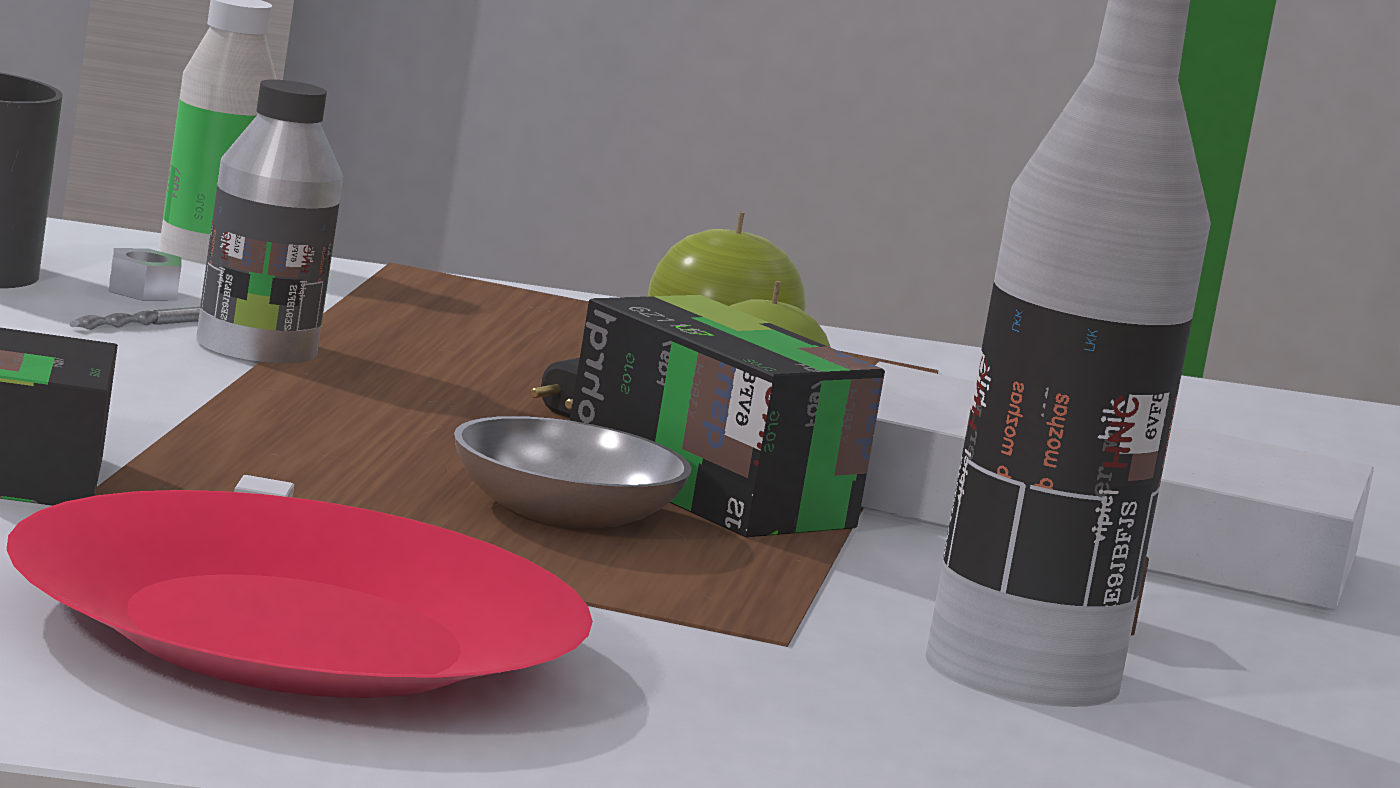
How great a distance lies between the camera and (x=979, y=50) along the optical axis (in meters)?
4.904

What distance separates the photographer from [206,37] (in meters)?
2.125

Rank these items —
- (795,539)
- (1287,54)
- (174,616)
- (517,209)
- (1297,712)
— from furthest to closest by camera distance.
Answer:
(517,209), (1287,54), (795,539), (1297,712), (174,616)

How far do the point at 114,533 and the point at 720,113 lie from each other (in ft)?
11.317

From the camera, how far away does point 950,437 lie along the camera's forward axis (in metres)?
1.864

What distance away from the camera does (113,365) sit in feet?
5.645

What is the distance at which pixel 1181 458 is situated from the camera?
6.199ft

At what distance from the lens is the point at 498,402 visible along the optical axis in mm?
1955

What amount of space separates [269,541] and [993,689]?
0.279 metres

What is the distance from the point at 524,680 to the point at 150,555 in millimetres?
153

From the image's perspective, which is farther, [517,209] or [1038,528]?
[517,209]

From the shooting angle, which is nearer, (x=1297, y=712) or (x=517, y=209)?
(x=1297, y=712)

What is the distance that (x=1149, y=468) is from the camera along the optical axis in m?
1.639

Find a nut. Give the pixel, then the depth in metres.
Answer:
(145, 274), 2.036 metres

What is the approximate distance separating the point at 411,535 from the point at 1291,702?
1.148 ft

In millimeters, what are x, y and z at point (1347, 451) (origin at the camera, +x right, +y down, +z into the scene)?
(318, 28, 2143)

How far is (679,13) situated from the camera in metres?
5.034

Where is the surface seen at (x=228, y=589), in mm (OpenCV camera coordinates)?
(-174, 72, 1607)

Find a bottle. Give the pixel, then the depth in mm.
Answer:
(213, 118), 2117 mm
